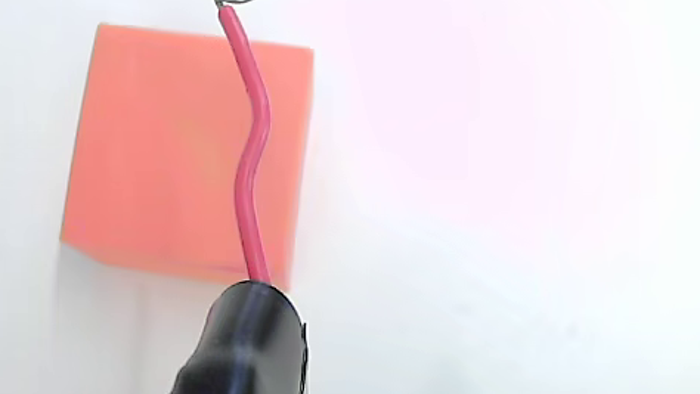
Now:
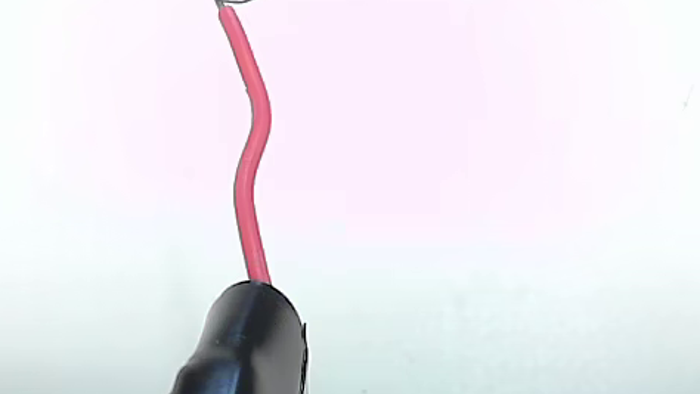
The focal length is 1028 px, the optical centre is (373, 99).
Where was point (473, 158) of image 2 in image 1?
out of view
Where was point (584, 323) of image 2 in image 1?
out of view
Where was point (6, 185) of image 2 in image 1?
[668, 297]
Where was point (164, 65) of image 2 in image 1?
out of view
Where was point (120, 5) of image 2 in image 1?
out of view
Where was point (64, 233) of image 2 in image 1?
out of view
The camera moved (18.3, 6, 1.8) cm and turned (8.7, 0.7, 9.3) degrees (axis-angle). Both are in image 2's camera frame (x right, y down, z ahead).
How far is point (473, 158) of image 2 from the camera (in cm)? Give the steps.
Match in image 1: out of view, so can't triangulate
Estimated depth ≈ 25.1 cm
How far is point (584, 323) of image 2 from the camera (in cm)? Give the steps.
Match in image 1: out of view, so can't triangulate
Estimated depth ≈ 23.4 cm
